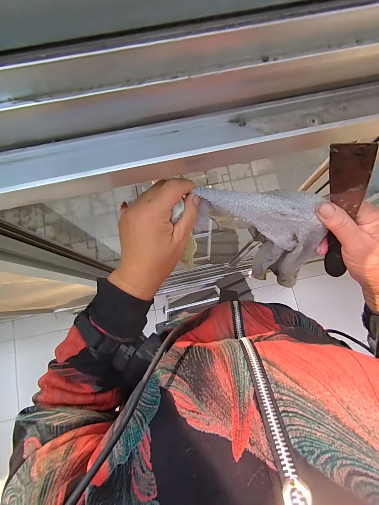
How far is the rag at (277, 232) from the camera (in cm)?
31.7
